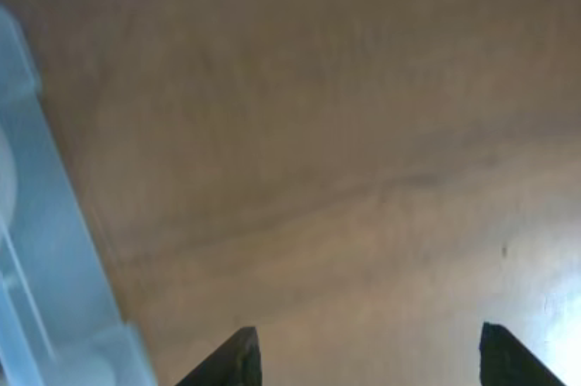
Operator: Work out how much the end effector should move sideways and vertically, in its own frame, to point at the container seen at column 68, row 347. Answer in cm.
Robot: Left by 19.7 cm, down by 15.5 cm.
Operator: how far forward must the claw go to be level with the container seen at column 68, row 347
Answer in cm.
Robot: 15.8 cm.
